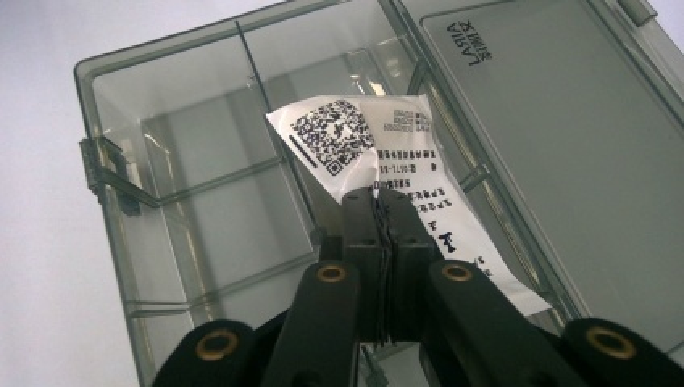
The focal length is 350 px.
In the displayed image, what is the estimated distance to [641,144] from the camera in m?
0.175

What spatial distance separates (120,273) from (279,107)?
0.102 meters

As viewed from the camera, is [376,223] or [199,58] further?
[199,58]

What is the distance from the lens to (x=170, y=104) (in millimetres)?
176

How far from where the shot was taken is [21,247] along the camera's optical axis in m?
0.154

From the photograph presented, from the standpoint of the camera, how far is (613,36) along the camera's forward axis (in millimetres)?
194

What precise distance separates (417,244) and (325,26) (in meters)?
0.129

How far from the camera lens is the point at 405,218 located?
86 mm

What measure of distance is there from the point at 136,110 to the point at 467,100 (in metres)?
0.162

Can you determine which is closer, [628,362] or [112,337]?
[628,362]

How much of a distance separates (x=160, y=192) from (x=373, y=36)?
0.446ft

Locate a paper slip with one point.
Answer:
(379,152)

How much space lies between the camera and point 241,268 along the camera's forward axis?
152 millimetres

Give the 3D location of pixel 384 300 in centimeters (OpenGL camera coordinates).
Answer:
(1.0, -2.4, -7.8)

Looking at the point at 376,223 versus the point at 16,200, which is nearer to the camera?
the point at 376,223

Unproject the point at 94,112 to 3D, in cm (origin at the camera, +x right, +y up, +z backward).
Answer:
(-9.6, 3.2, -13.5)

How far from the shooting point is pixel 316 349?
0.051m

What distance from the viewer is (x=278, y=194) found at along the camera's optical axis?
0.163 meters
